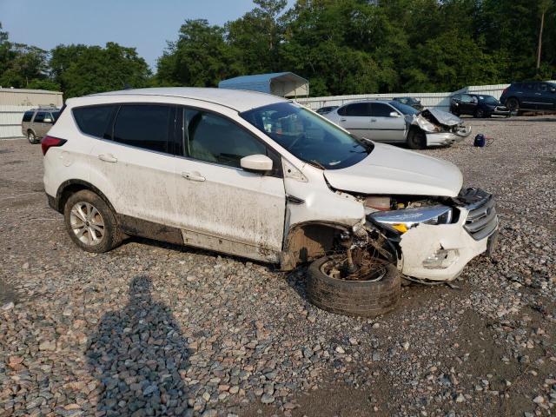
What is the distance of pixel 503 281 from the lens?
4.49 metres

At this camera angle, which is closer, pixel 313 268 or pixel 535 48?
pixel 313 268

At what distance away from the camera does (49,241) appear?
618 cm

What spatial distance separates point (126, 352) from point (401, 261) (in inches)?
93.3

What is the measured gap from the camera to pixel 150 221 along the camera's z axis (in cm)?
502

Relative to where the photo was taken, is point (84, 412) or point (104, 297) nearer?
point (84, 412)

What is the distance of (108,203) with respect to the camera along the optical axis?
17.3 ft

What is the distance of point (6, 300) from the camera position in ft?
14.6

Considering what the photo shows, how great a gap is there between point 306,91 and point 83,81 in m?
43.2

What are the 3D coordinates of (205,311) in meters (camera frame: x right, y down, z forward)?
(-0.64, 0.91, 4.14)

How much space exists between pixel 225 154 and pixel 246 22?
6590 centimetres

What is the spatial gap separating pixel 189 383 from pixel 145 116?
3027 millimetres

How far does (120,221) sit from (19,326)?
1.61m

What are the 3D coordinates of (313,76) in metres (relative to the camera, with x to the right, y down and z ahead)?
(4.04, -15.11, 53.81)

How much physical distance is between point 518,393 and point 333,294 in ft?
4.86

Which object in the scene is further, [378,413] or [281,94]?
[281,94]

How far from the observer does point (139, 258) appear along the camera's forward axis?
5418 mm

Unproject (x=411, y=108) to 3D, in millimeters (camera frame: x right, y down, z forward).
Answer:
(4360, -3281, 15320)

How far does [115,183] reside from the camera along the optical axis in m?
5.12

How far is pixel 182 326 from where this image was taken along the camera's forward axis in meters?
3.90

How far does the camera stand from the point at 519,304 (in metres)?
4.05

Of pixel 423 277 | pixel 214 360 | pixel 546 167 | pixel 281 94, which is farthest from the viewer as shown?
pixel 281 94

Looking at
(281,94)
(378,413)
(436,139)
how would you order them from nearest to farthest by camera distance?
(378,413), (436,139), (281,94)
